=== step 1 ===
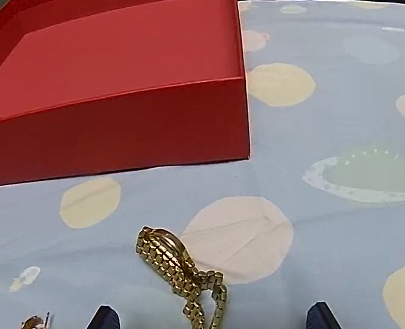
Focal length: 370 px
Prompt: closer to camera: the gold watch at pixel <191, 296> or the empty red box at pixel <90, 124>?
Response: The gold watch is the nearer one.

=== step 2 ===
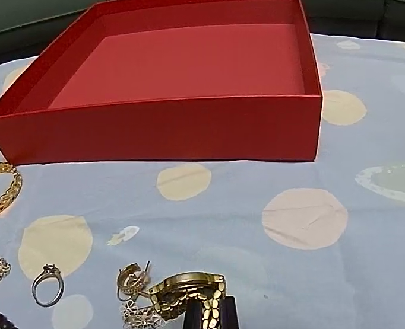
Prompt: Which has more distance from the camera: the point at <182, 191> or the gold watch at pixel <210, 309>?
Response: That's the point at <182, 191>.

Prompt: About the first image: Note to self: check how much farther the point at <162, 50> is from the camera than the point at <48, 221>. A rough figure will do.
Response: Around 10 cm, I think.

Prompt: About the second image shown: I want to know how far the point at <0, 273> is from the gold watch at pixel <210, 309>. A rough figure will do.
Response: Just about 15 cm.

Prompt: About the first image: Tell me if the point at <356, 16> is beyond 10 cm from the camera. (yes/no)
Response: Yes

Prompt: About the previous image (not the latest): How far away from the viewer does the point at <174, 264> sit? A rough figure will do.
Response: I'd say 14 cm.

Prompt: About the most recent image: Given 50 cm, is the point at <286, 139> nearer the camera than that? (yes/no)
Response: Yes

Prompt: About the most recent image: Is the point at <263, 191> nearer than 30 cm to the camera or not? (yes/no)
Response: Yes

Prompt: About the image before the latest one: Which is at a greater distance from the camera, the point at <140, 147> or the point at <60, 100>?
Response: That would be the point at <60, 100>.

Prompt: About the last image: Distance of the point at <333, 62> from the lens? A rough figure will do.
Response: It's roughly 32 cm from the lens.

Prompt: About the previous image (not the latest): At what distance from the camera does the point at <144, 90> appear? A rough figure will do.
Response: Looks like 15 cm.

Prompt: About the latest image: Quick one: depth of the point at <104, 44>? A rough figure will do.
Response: It's 42 cm away.

